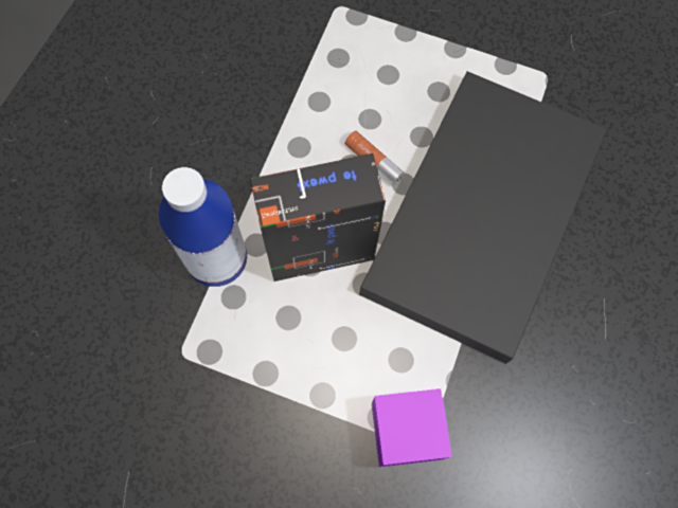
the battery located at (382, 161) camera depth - 717 mm
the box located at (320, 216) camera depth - 561 mm
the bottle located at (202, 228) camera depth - 570 mm
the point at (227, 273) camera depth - 667 mm
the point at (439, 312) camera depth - 660 mm
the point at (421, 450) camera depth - 597 mm
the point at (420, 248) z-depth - 679 mm
